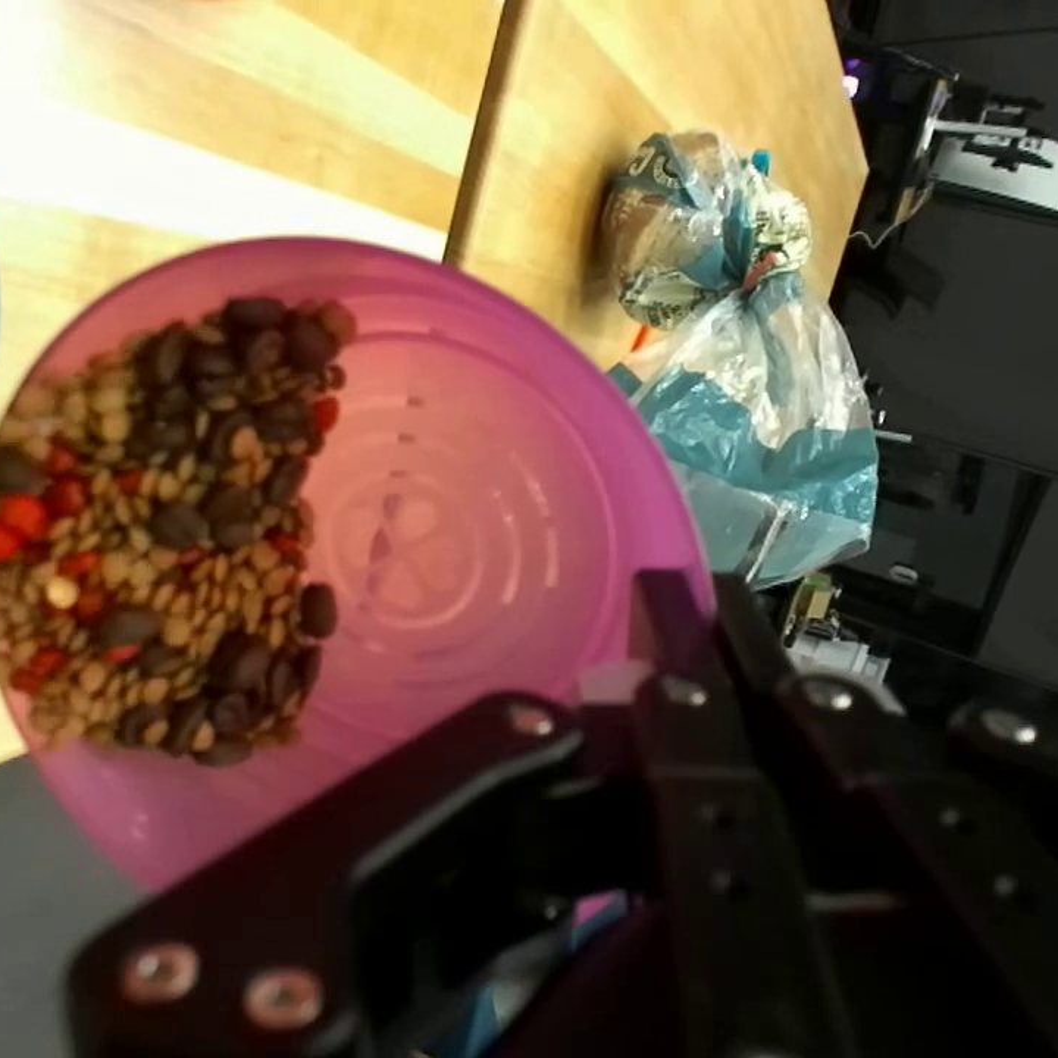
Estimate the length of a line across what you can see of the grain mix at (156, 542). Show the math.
Real span ≈ 6.9 cm
Edges: (144, 747), (170, 325)
Apparent span = √((170 − 144)² + (747 − 325)²) = 423 px
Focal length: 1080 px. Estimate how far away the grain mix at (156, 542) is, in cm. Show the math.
Depth = focal length × real span ÷ apparent span = 1080 × 6.9 ÷ 423 = 17.6 cm
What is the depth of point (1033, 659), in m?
5.238
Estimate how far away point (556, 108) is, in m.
0.571
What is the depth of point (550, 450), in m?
0.184
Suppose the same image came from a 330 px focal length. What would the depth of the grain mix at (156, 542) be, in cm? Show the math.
Depth = focal length × real span ÷ apparent span = 330 × 6.9 ÷ 423 = 5.4 cm
